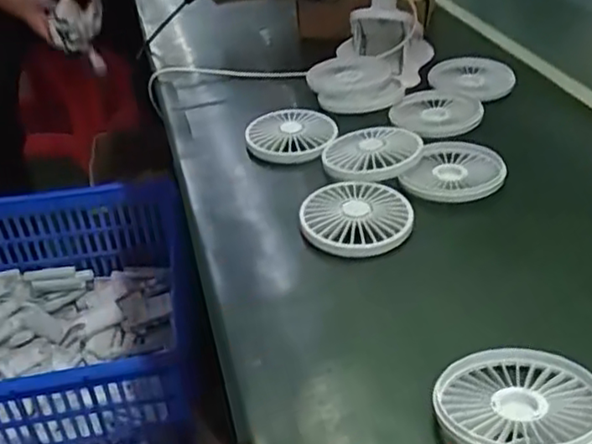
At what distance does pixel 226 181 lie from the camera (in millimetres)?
577

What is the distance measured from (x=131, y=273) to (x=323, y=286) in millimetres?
848

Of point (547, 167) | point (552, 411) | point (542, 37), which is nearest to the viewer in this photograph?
point (552, 411)

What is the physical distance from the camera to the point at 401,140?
57.9cm

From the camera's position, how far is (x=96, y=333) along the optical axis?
114.2 cm

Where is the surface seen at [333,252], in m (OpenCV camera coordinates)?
(0.028, 0.023, 0.480)

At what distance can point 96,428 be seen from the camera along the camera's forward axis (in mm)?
908

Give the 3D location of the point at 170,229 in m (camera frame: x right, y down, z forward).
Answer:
(-0.241, 0.014, 1.224)

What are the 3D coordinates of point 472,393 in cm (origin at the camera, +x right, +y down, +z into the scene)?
(10.0, 9.8, 36.5)

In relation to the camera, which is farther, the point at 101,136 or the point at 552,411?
the point at 101,136

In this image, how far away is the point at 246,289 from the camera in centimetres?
45.0

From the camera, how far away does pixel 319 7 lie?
0.856 m

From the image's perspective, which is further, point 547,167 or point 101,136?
point 101,136

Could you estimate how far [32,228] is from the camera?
3.783 feet

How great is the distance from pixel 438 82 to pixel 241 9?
0.989 ft

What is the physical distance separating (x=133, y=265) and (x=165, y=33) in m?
0.521

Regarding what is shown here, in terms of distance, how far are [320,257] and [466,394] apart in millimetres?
159

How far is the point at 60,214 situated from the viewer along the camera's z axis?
1.165m

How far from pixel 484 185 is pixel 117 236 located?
851 mm

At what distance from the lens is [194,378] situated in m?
0.911

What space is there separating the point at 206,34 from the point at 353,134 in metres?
0.363

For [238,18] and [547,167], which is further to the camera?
[238,18]

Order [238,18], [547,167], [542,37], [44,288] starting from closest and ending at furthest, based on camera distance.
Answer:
[547,167] → [238,18] → [44,288] → [542,37]
